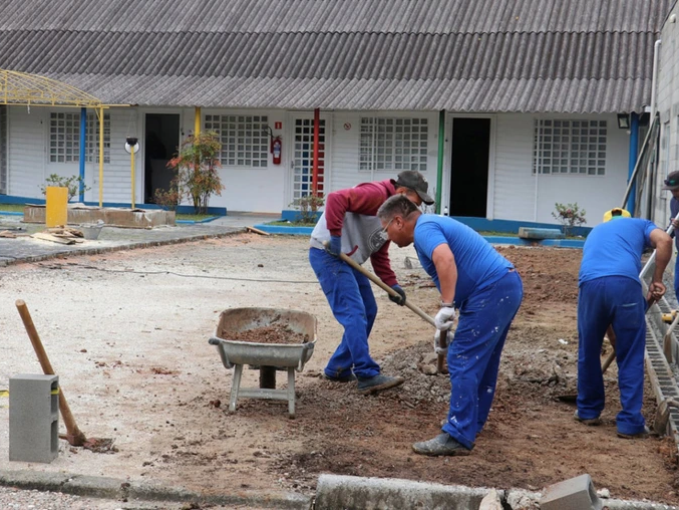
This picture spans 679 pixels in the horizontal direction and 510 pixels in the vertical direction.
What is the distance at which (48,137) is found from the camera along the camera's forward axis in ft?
82.0

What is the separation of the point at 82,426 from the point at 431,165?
17972mm

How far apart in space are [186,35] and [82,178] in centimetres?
484

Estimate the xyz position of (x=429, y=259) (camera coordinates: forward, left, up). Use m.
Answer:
(5.48, -0.51, -0.03)

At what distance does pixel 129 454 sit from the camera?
5270mm

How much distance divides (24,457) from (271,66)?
19536mm

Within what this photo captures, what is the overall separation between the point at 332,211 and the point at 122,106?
1785 centimetres

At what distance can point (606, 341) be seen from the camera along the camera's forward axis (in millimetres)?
9326

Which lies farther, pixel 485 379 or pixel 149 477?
pixel 485 379

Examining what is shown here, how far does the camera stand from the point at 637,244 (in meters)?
6.29

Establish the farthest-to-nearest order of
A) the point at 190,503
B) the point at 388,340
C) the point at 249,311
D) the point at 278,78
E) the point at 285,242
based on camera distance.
the point at 278,78, the point at 285,242, the point at 388,340, the point at 249,311, the point at 190,503

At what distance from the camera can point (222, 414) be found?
20.3ft

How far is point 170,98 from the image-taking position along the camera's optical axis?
73.6 feet

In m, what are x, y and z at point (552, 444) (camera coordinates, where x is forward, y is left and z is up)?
(5.85, -1.28, -1.14)

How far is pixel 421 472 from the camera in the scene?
5.09 m

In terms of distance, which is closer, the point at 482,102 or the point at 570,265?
the point at 570,265

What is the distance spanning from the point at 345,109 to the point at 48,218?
7.96 metres

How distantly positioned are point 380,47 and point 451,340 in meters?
18.8

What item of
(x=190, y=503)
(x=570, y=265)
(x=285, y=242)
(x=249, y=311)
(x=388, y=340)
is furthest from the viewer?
(x=285, y=242)

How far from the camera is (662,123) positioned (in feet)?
58.0

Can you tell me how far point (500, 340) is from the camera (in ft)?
19.1

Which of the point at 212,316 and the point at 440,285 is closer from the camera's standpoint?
the point at 440,285

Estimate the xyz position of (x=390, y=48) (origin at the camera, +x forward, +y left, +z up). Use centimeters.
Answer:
(2368, -125, 504)
